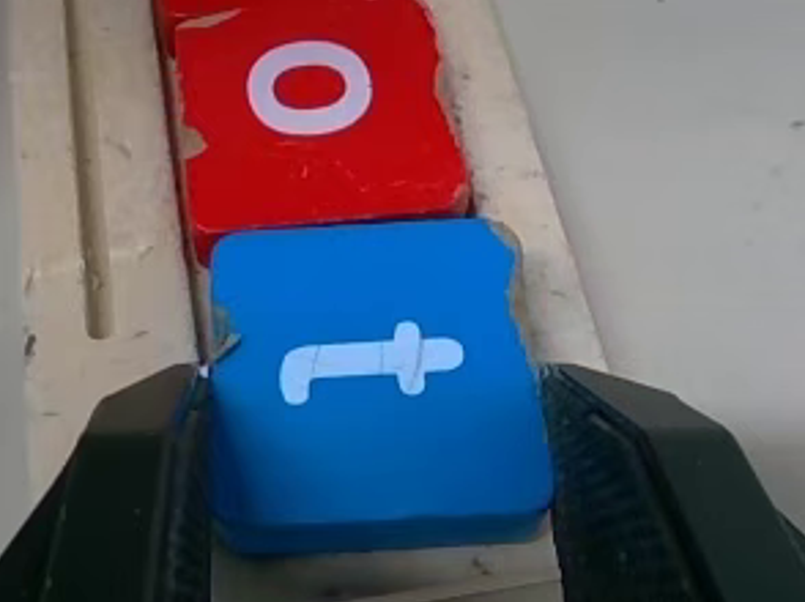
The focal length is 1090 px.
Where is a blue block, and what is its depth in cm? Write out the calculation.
Pixel: (390, 439)
Edge pixels: (368, 224), (386, 547)
Size in pixels = √((386 − 368)² + (547 − 224)²) = 324 px
True size ≈ 3.0 cm
Distance from the camera = focal length × true size ÷ size in pixels = 1090 × 3.0 ÷ 324 = 10.1 cm
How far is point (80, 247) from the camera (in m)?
0.120
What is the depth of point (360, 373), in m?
0.096
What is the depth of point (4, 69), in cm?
13.6
